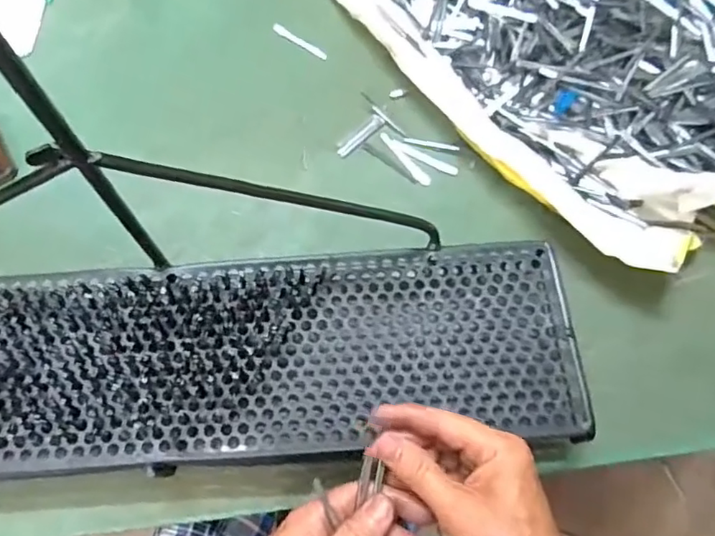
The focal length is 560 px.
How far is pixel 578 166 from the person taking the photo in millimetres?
526

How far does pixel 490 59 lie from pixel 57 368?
47.7 centimetres

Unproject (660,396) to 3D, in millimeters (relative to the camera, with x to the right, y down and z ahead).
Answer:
(250, 106, 487)

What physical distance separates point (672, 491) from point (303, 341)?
94.3 cm

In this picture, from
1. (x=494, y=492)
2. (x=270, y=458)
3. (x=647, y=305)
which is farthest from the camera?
(x=647, y=305)

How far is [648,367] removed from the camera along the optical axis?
1.619ft

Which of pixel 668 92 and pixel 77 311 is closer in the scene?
pixel 77 311

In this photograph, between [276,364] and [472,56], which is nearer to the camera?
[276,364]

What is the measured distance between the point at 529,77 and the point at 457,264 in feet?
0.750

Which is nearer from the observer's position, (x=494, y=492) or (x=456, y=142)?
(x=494, y=492)

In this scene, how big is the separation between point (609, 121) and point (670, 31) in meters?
0.108

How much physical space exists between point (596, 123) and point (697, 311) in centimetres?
18.7

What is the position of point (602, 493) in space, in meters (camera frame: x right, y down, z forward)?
(0.451, 0.417, 1.085)

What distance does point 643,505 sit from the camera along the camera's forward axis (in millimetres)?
1061

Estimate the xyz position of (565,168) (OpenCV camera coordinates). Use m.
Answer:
(0.189, -0.092, 0.525)

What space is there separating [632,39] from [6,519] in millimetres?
690

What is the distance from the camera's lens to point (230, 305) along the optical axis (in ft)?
1.362

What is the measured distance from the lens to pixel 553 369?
16.16 inches

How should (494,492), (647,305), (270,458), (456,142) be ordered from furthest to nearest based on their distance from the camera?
(456,142) > (647,305) > (270,458) > (494,492)

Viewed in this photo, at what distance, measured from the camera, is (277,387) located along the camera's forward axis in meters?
0.404

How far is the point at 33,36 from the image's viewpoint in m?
0.575

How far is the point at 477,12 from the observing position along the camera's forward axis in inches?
22.70

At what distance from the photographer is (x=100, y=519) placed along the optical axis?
417 mm
